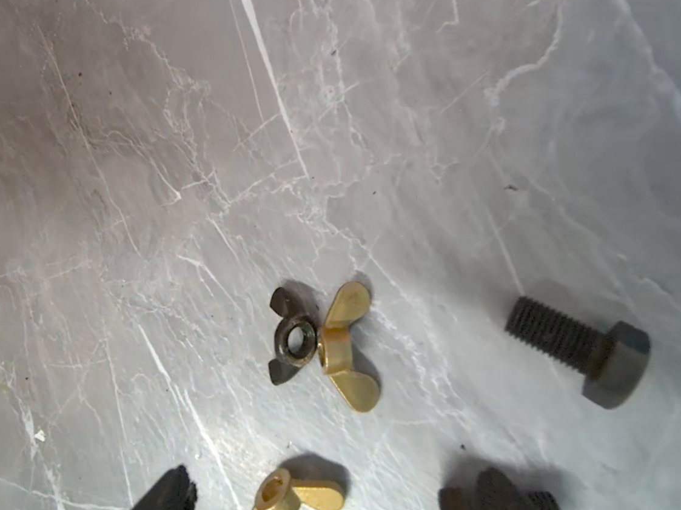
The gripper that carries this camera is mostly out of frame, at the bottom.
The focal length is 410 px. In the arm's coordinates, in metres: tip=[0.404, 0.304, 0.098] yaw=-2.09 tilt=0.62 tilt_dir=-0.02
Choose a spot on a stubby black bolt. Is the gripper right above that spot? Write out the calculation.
Stubby black bolt: at (582, 349)
Going straight down, the gripper lands at: (391, 399)
Offset right in the image ≈ 0.068 m
Offset up in the image ≈ 0.025 m
Image right, in the arm's axes = (cos(yaw), sin(yaw)) = (cos(-2.09), sin(-2.09)) = (-0.496, -0.868)
Image up, in the arm's axes = (-sin(yaw), cos(yaw)) = (0.868, -0.496)
Move = offset right × image right + offset up × image up = 0.068 × (-0.496, -0.868) + 0.025 × (0.868, -0.496) = (-0.012, -0.071) m
Goal = tip + move = (0.404, 0.304) + (-0.012, -0.071) = (0.392, 0.233) m
Length of the move = √((-0.012)² + (-0.071)²) = 0.072 m
Lined up (within 0.02 m)? 0.072 ≥ 0.02, so no
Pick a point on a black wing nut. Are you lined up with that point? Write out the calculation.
Black wing nut: at (289, 338)
Going straight down, the gripper lands at: (391, 399)
Offset right in the image ≈ -0.045 m
Offset up in the image ≈ 0.023 m
Image right, in the arm's axes = (cos(yaw), sin(yaw)) = (cos(-2.09), sin(-2.09)) = (-0.496, -0.868)
Image up, in the arm's axes = (-sin(yaw), cos(yaw)) = (0.868, -0.496)
Move = offset right × image right + offset up × image up = -0.045 × (-0.496, -0.868) + 0.023 × (0.868, -0.496) = (0.042, 0.028) m
Goal = tip + move = (0.404, 0.304) + (0.042, 0.028) = (0.446, 0.332) m
Length of the move = √(0.042² + 0.028²) = 0.050 m
Lined up (within 0.02 m)? 0.050 ≥ 0.02, so no
